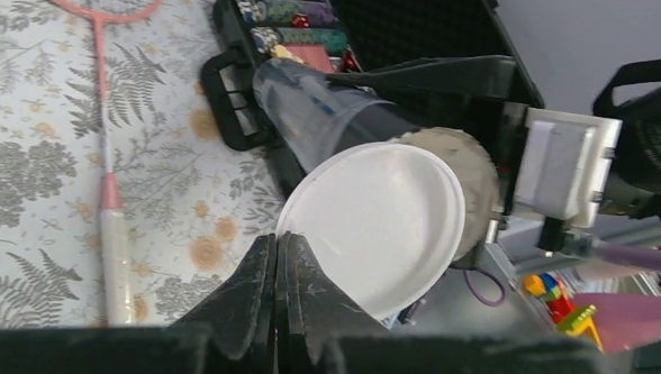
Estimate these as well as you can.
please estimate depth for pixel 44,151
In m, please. about 0.476 metres
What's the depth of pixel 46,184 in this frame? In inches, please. about 18.3 inches
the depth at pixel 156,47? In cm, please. about 61.4 centimetres
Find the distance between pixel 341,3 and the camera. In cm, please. about 79.8 centimetres
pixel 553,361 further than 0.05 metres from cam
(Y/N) N
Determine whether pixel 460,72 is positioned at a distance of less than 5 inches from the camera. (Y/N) N
